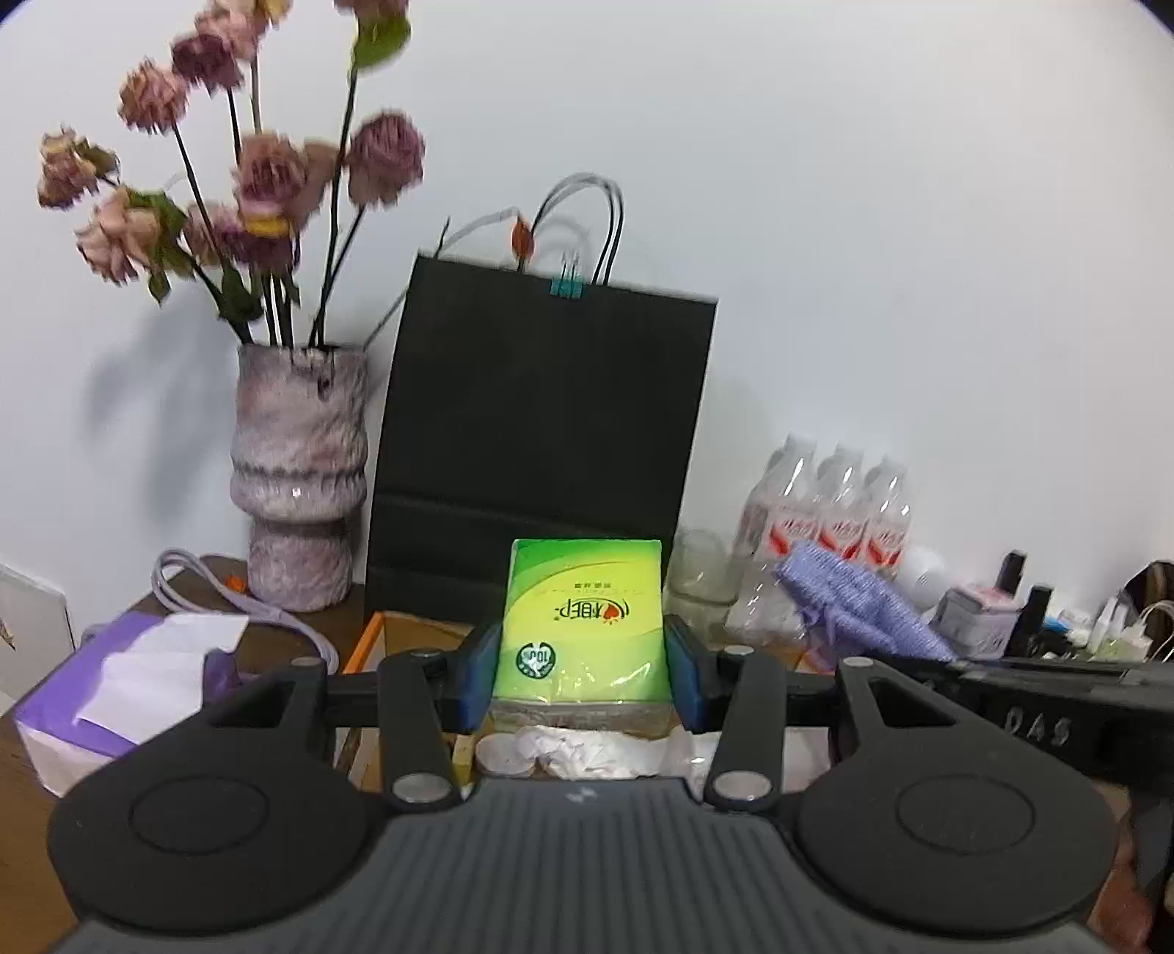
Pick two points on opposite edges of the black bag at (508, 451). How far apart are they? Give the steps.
Physical span ≈ 24.9 cm
Edges: (382, 431), (684, 479)
Span in the image = sqrt((684 - 382)^2 + (479 - 431)^2) = 306 px
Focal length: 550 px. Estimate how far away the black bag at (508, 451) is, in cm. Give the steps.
Distance from the camera = focal length * physical span / span in the image = 550 * 24.9 / 306 = 44.8 cm
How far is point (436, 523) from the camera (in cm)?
44.7
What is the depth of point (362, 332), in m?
0.508
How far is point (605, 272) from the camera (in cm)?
51.1
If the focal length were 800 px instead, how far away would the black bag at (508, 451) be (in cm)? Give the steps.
Distance from the camera = focal length * physical span / span in the image = 800 * 24.9 / 306 = 65.1 cm
